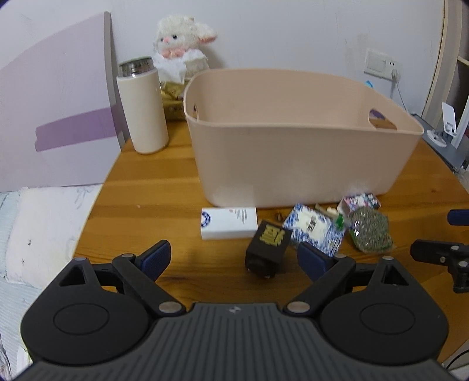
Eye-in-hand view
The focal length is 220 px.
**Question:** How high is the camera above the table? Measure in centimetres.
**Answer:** 19.8 cm

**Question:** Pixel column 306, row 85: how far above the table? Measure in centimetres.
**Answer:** 9.4 cm

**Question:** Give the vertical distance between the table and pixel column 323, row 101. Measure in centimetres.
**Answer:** 6.6 cm

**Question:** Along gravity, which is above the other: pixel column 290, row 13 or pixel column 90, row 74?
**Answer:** pixel column 290, row 13

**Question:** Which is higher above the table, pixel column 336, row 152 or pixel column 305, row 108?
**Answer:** pixel column 336, row 152

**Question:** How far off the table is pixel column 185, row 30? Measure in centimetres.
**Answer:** 18.2 cm

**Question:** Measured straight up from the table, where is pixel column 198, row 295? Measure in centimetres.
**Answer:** 0.0 cm

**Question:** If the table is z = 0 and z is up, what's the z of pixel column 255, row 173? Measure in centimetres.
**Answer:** 6.6 cm

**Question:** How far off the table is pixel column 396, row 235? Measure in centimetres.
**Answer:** 0.0 cm

